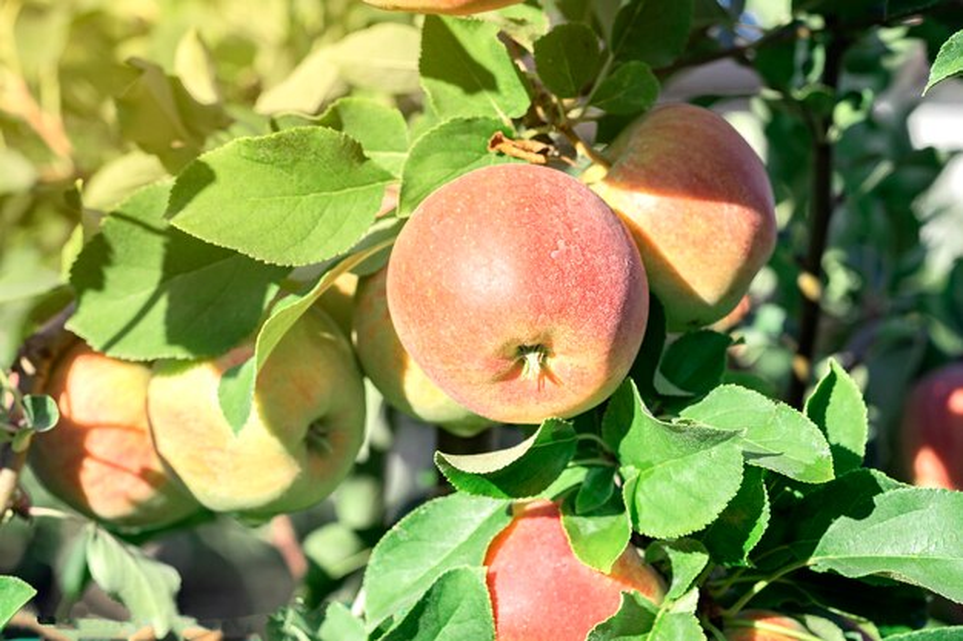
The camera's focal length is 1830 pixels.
breadth of the yellow green apple at pixel (276, 425) (centimeters): 7.2
more distant: the green leaf at pixel (280, 195) or the thin twig at pixel (816, 229): thin twig
the green leaf at pixel (280, 195) estimated length (centimeters): 6.5
the green leaf at pixel (280, 195) width estimate (centimeters): 3.9
deeper of the apple at pixel (517, 294) and the yellow green apple at pixel (276, 425): yellow green apple
